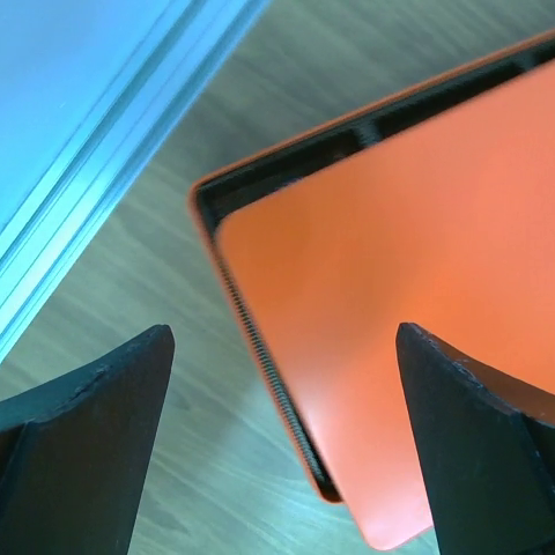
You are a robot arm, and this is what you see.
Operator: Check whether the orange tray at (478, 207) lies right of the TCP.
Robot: yes
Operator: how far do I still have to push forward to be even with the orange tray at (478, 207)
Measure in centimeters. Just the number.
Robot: 9.5
